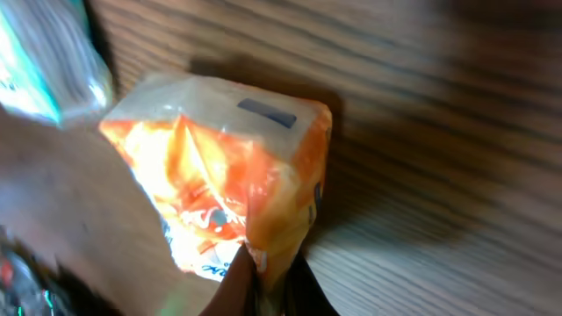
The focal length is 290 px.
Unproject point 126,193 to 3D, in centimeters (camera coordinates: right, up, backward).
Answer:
(-8.5, -2.0, -15.8)

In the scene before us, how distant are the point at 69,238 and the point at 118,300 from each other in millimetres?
82

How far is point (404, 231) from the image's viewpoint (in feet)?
0.261

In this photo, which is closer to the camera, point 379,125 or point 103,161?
point 379,125

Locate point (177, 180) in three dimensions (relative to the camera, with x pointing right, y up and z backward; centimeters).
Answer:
(-2.5, -0.6, -7.1)

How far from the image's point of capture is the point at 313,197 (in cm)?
6.4

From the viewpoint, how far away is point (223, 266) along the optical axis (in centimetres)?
8.7

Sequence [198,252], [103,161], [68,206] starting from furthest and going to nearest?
[68,206] > [103,161] > [198,252]

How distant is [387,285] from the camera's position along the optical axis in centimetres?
9.3

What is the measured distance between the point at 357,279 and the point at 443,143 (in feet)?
0.190

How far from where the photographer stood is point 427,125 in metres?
0.063

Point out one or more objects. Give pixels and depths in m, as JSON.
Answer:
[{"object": "orange pack", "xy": [220, 167], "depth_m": 0.063}]

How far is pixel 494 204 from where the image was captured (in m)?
0.064

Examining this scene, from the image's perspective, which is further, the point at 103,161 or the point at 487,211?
the point at 103,161

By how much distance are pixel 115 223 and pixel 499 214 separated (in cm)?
20.5

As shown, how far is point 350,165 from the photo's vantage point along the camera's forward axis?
7.8cm

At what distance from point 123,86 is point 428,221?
0.379ft

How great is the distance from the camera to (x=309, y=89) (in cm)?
7.3
